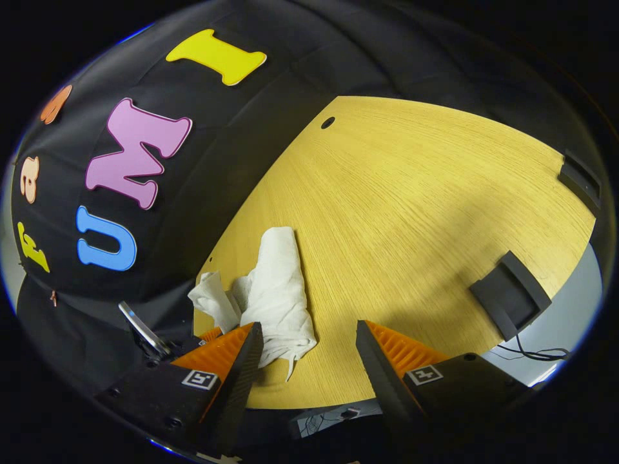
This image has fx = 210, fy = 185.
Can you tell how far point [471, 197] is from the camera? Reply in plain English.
Point [471, 197] is at a depth of 182 millimeters.
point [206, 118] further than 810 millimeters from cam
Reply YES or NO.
NO
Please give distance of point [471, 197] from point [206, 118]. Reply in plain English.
The distance from point [471, 197] to point [206, 118] is 654 millimeters.
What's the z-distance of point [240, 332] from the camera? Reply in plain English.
The estimated depth of point [240, 332] from the camera is 120 millimeters.
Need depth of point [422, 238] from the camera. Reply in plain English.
In this image, the depth of point [422, 238] is roughly 214 millimeters.
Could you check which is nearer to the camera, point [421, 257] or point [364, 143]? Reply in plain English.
Looking at point [421, 257] and point [364, 143], what sits nearer the lens is point [421, 257].
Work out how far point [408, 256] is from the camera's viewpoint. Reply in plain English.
The camera depth at point [408, 256] is 218 millimeters.
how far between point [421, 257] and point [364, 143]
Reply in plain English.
distance from point [421, 257] to point [364, 143] is roughly 290 millimeters
